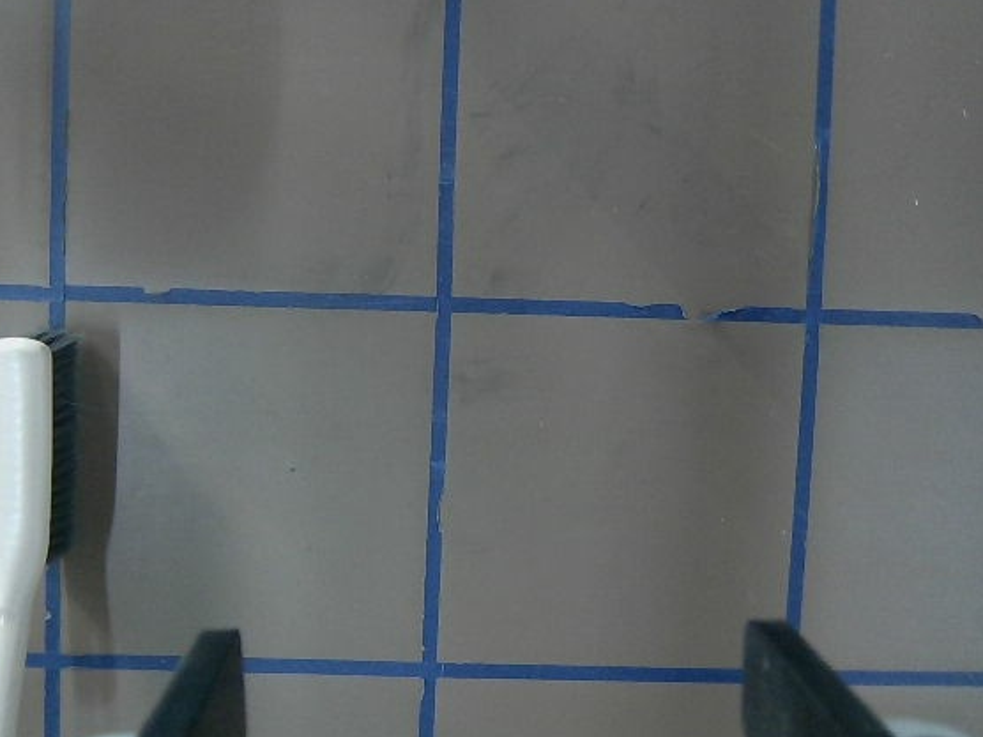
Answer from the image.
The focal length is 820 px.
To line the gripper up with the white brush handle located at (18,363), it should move 9.6 inches to the left and 0.8 inches up.
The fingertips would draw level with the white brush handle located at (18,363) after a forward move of 12.1 inches.
